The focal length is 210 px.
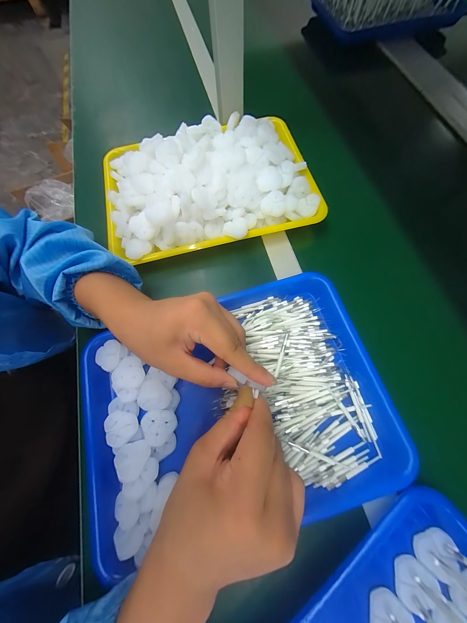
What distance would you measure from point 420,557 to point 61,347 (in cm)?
45.8

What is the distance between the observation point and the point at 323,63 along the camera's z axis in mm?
594

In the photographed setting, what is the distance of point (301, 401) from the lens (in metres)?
0.246

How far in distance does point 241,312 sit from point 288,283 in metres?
0.074

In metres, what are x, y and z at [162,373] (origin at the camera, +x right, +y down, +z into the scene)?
(-0.088, 0.076, 0.260)

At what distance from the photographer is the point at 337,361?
266 millimetres

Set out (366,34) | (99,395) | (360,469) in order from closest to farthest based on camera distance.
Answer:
(360,469) < (99,395) < (366,34)

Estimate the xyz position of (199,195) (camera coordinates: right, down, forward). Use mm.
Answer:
(-50, -170, 310)

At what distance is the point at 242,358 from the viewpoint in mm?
177

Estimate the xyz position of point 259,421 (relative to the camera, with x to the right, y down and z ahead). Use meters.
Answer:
(0.020, 0.083, 0.161)

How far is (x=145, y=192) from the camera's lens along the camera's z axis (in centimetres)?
31.3

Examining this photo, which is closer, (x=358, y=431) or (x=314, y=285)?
(x=358, y=431)

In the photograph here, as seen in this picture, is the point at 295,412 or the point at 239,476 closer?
the point at 239,476

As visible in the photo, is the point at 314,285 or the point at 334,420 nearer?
the point at 334,420

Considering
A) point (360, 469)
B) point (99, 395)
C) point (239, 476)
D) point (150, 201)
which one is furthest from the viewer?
point (150, 201)

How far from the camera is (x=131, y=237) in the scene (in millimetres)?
310

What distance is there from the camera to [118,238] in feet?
1.054

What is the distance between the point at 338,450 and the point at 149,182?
42.7cm

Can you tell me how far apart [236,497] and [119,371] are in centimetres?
19.1

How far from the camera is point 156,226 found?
0.305m

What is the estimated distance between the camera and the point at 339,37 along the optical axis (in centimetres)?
52.0

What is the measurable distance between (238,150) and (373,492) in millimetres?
457

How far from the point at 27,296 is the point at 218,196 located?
0.278 metres
